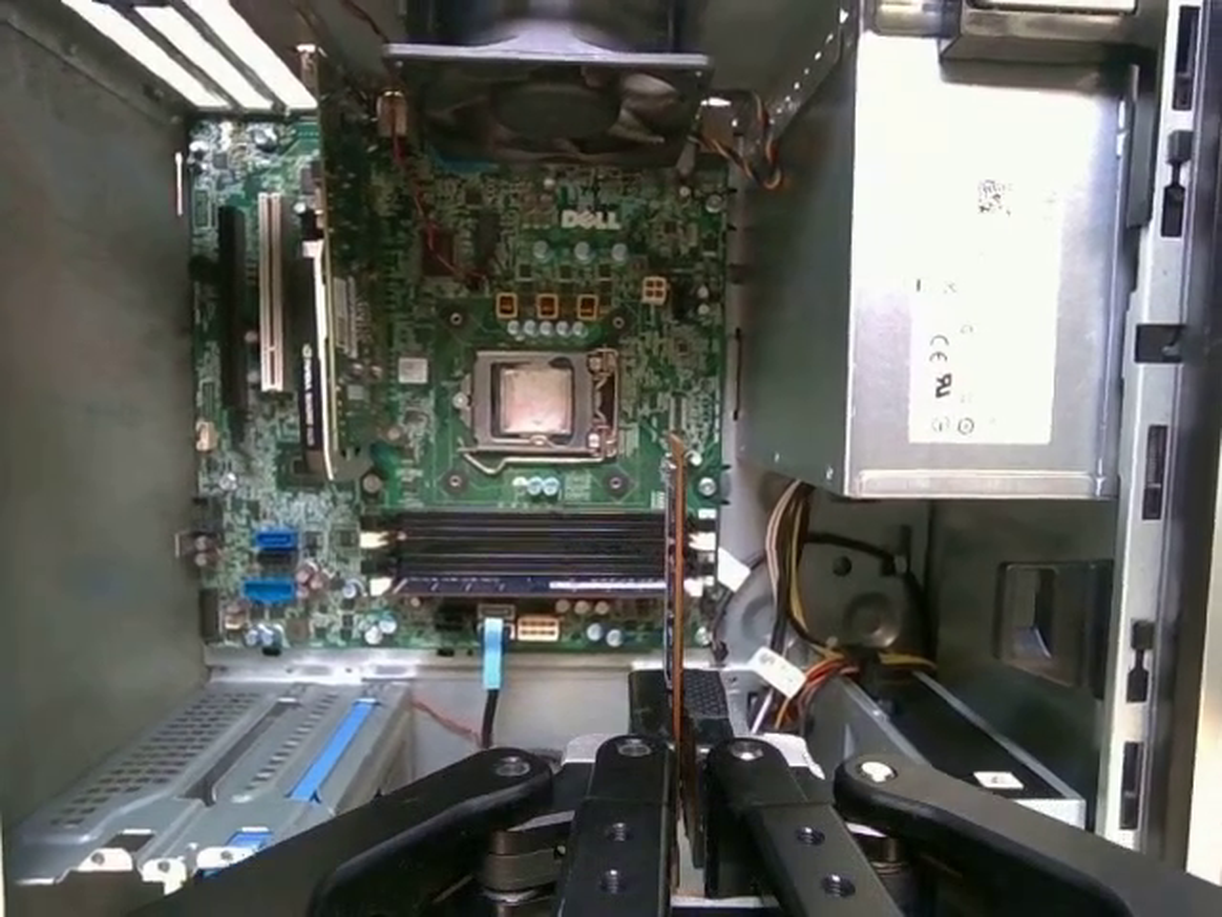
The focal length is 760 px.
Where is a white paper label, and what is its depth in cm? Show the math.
Location: (982, 381)
Edges: (979, 444), (988, 181)
Apparent size = sqrt((988 - 979)^2 + (444 - 181)^2) = 263 px
Real size ≈ 7.5 cm
Depth = focal length * real size / apparent size = 760 * 7.5 / 263 = 21.7 cm
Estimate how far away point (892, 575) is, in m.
0.377
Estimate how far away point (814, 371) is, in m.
0.248
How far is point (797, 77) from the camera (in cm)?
25.8
